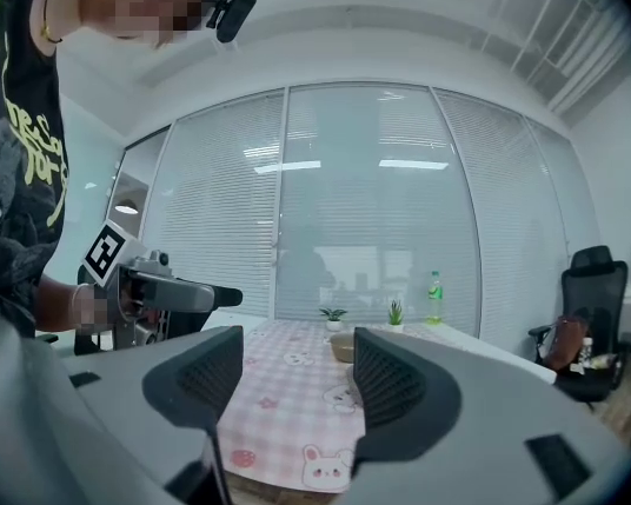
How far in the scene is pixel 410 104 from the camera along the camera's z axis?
95.3cm

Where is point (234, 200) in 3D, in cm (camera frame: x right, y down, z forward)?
(-47.7, -30.9, 95.9)

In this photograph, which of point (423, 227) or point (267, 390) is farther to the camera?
point (423, 227)

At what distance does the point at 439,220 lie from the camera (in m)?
0.866

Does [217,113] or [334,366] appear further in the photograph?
[217,113]

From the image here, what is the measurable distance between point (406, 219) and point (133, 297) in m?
1.032

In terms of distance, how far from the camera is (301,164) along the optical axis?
955 millimetres

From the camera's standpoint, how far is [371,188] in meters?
0.912

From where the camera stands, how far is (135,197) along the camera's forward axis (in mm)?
1267

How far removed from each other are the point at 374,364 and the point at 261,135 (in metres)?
1.300

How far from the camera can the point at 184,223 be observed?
38.17 inches

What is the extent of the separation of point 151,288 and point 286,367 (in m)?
0.391

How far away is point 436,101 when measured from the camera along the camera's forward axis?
3.067ft

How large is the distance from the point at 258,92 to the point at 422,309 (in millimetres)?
1840

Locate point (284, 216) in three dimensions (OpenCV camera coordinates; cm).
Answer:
(-16.6, -19.7, 92.8)

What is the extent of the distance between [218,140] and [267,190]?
629 millimetres

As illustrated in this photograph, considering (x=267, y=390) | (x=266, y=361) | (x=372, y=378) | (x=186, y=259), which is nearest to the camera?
(x=372, y=378)

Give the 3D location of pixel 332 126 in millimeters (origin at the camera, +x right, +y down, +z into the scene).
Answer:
(123, -788, 970)

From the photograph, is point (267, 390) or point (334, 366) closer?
point (267, 390)

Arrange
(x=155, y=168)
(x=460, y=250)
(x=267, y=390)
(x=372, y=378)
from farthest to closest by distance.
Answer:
(x=155, y=168), (x=460, y=250), (x=267, y=390), (x=372, y=378)

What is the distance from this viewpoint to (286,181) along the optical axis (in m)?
0.949

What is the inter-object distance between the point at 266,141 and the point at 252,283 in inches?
34.92

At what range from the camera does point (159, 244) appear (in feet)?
3.173
